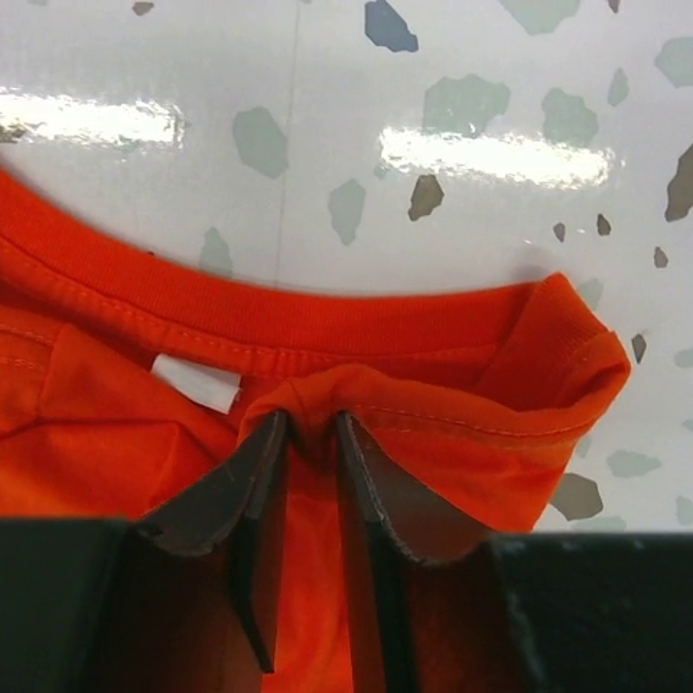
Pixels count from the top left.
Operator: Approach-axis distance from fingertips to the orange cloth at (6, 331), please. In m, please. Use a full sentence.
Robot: The approach depth from the fingertips to the orange cloth at (6, 331) is about 0.018 metres.
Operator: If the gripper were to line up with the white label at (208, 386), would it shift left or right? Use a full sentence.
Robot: The white label at (208, 386) is positioned to the gripper's left.
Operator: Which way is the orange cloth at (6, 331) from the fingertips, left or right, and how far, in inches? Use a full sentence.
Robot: The lateral shift required before the jaws line up with the orange cloth at (6, 331) is 3.1 inches to the left.
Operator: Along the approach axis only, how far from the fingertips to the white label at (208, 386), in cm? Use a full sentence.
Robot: The forward offset of the white label at (208, 386) from the gripper's fingertips along the gripper's axis is 1.6 centimetres.
